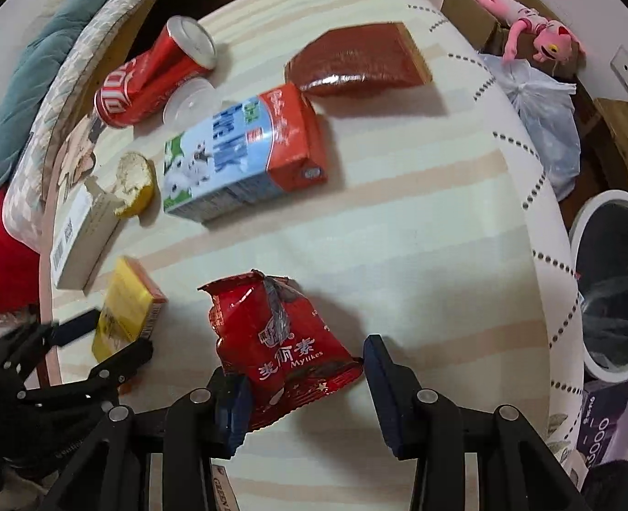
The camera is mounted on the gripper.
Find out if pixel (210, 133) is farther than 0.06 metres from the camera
Yes
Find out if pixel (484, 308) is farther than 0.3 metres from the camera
No
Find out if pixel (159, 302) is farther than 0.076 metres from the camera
Yes
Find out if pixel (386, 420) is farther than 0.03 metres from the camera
Yes
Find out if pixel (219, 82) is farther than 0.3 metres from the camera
No
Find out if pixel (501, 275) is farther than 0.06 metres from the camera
Yes
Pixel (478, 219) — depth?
0.119 metres
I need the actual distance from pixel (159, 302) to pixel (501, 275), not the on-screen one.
0.203 metres
